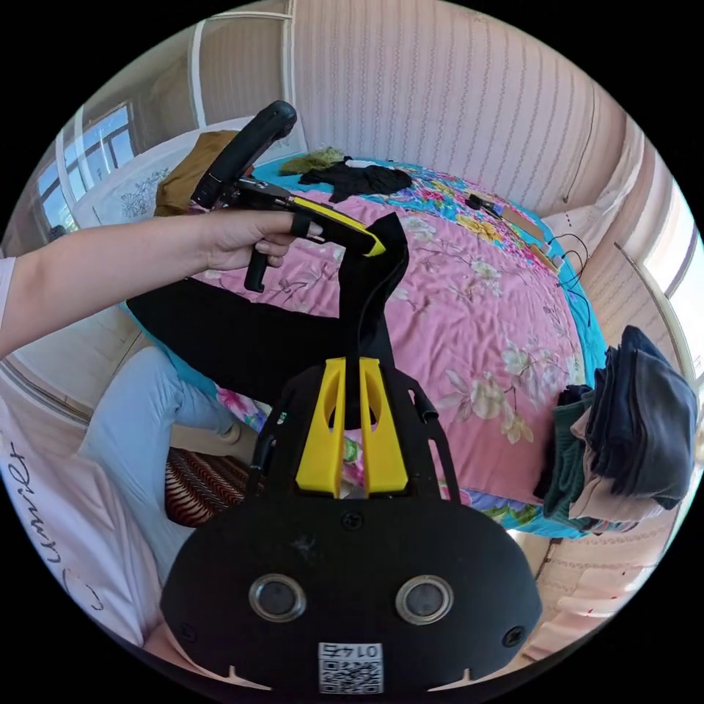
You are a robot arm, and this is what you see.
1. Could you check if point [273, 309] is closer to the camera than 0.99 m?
yes
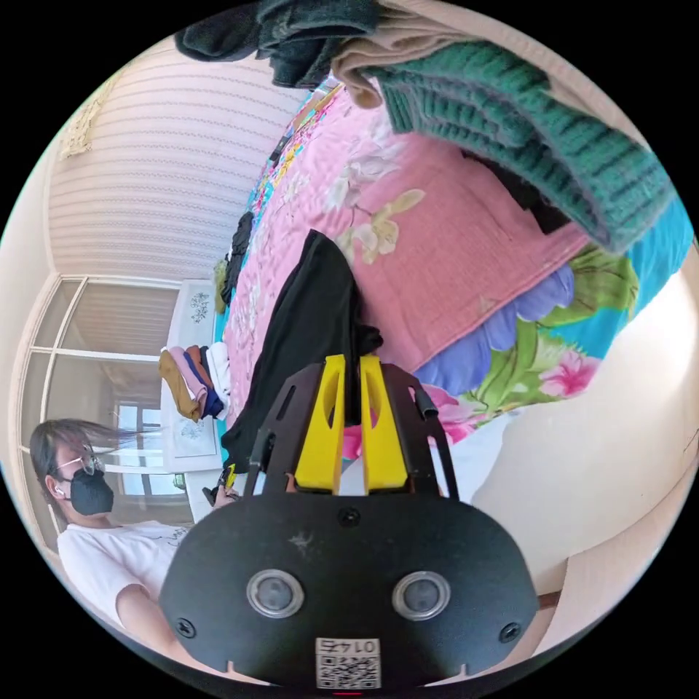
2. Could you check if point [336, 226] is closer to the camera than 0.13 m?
no
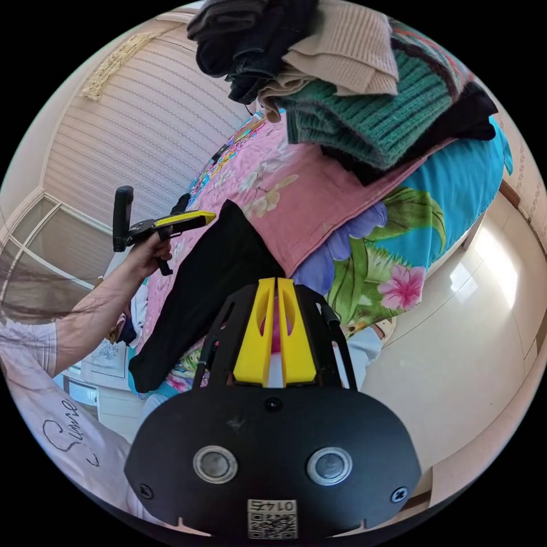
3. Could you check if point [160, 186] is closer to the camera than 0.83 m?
no
